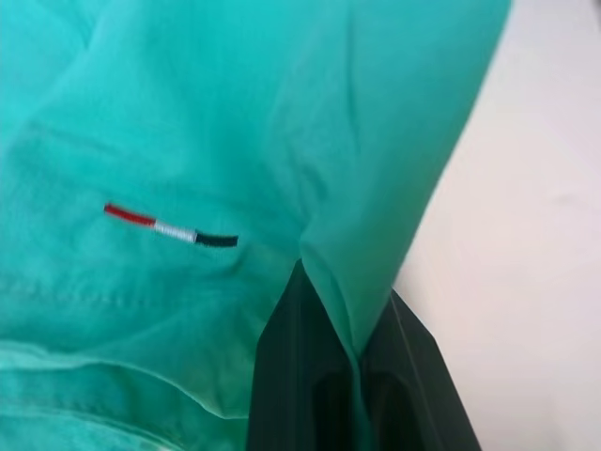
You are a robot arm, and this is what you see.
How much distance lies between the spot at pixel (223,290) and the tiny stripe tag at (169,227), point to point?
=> 1.0 inches
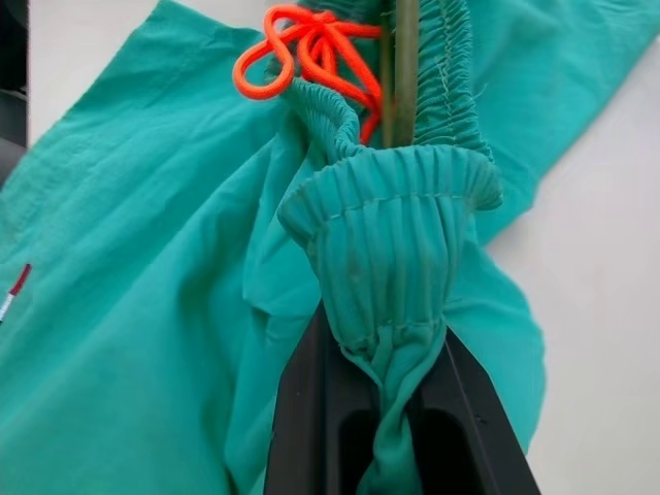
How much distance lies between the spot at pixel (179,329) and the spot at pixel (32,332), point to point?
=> 2.0 inches
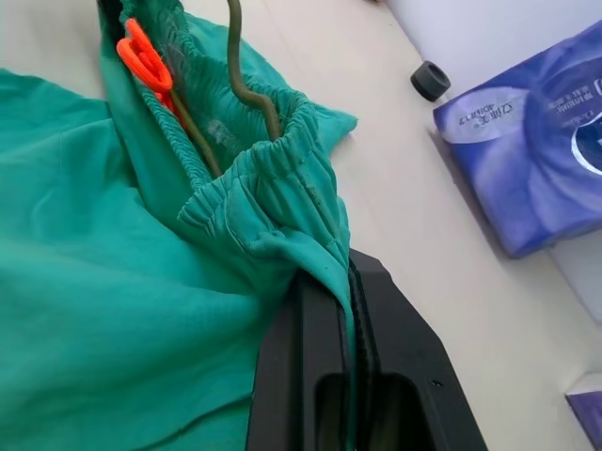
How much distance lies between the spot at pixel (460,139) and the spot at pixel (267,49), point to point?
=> 11.5 inches
